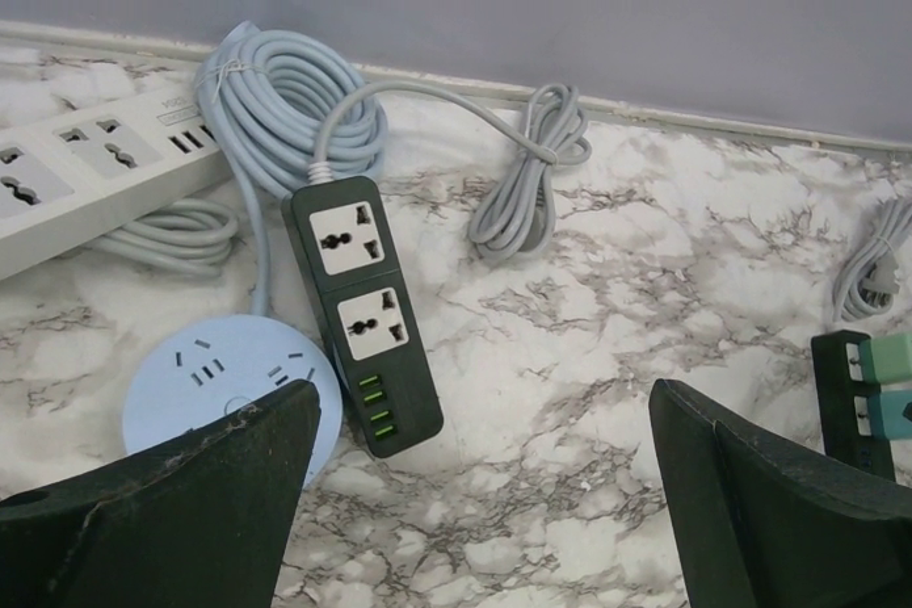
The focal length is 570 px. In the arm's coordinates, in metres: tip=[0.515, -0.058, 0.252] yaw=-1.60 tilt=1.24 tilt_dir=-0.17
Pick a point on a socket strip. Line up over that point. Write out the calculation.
Socket strip: pixel (58, 177)
Where the gripper would land: (349, 467)
Offset right in the image ~ -0.156 m
Offset up in the image ~ 0.119 m
Image right, in the arm's axes = (cos(yaw), sin(yaw)) = (cos(-1.60), sin(-1.60)) = (-0.029, -1.000)
Image up, in the arm's axes = (-sin(yaw), cos(yaw)) = (1.000, -0.029)
Move = offset right * image right + offset up * image up = -0.156 * (-0.029, -1.000) + 0.119 * (1.000, -0.029) = (0.124, 0.153) m
Goal = tip + move = (0.515, -0.058) + (0.124, 0.153) = (0.639, 0.095) m
Distance to move = sqrt(0.124**2 + 0.153**2) = 0.197 m
Lined up already (within 0.02 m)? 0.197 >= 0.02, so no
